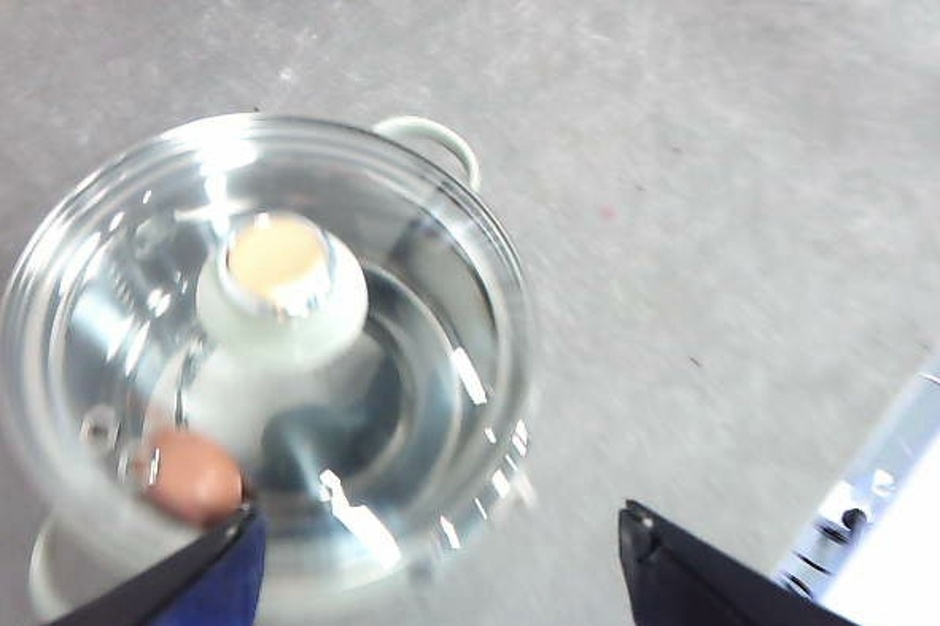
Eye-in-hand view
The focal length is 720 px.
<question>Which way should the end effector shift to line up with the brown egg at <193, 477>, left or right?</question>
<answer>left</answer>
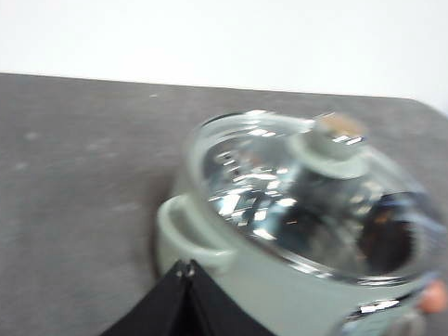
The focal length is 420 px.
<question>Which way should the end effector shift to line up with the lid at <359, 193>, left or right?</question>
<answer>right</answer>
